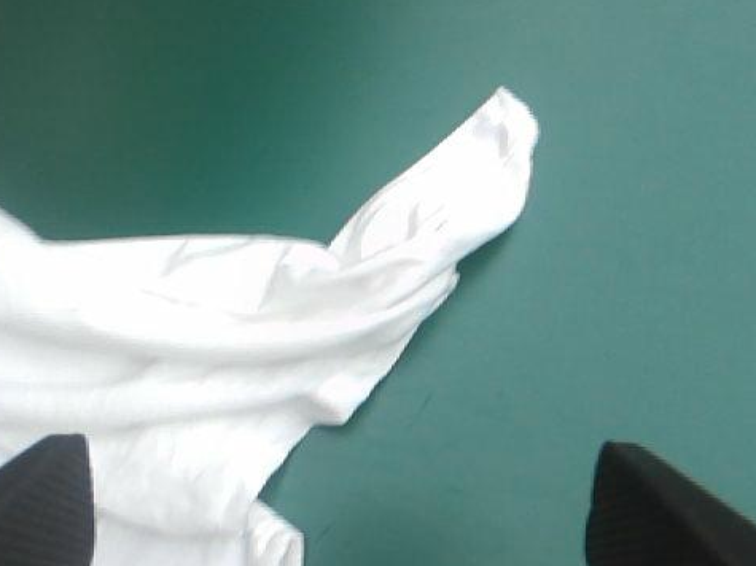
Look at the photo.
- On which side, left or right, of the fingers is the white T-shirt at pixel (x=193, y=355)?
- left
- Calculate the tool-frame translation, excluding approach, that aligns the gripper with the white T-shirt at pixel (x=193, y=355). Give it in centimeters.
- left: 7.5 cm, down: 10.5 cm
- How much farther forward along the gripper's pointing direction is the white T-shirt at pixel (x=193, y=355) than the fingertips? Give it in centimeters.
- 26.7 cm
